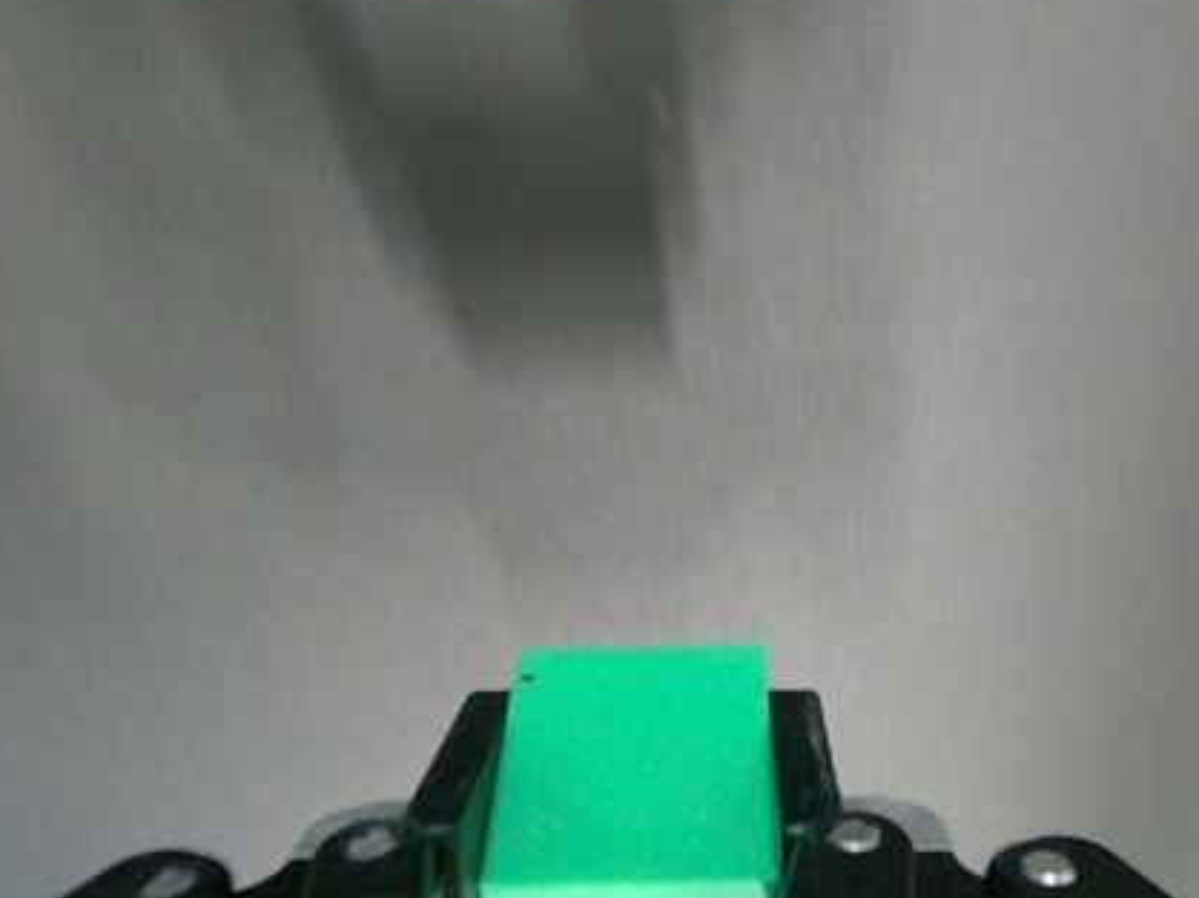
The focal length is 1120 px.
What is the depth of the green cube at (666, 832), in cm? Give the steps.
True size ≈ 3.4 cm
Edges: (487, 836), (777, 831)
Apparent size = √((777 - 487)² + (836 - 831)²) = 290 px
Depth = focal length × true size / apparent size = 1120 × 3.4 / 290 = 13.1 cm
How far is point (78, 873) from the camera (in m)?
0.31
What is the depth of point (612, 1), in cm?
16.3
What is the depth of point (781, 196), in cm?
18.3
